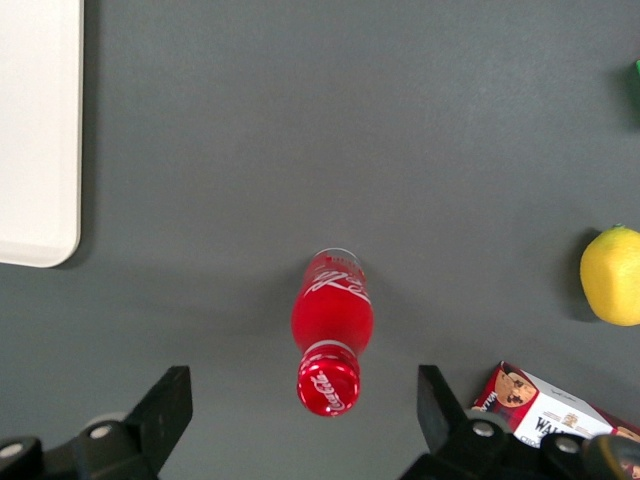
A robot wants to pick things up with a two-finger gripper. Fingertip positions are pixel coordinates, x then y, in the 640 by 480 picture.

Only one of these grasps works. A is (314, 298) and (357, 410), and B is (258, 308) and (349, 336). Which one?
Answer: A

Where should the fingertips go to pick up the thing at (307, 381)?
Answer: [[280, 357], [376, 357]]

